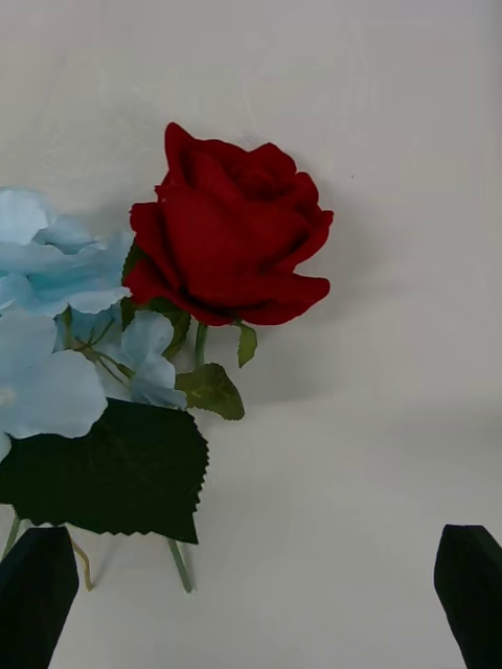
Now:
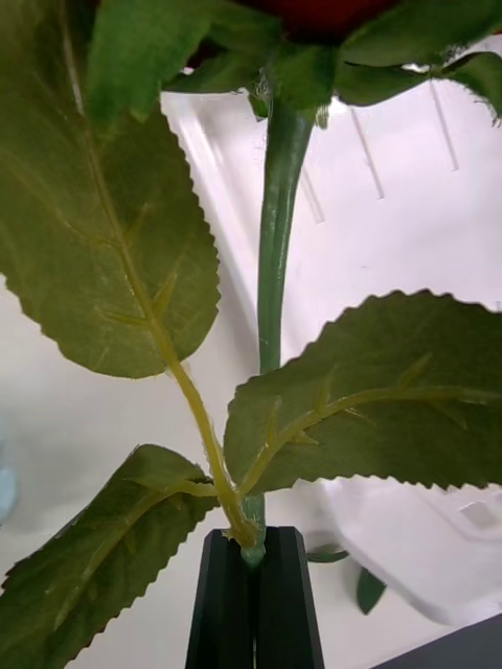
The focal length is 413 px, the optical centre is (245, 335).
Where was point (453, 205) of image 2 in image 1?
out of view
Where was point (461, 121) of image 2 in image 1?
out of view
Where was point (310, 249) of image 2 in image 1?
out of view
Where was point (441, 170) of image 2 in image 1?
out of view
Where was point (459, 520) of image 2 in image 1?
out of view
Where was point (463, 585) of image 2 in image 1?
out of view
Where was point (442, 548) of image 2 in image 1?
out of view
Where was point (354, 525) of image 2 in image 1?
out of view
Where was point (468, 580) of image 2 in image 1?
out of view
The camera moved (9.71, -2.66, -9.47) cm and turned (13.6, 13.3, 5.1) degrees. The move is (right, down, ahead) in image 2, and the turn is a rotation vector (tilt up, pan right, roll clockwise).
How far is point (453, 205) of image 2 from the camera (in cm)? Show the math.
Same point in image 1: out of view, so can't triangulate
Depth ≈ 30.0 cm
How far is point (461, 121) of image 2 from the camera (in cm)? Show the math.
Same point in image 1: out of view, so can't triangulate
Depth ≈ 29.2 cm
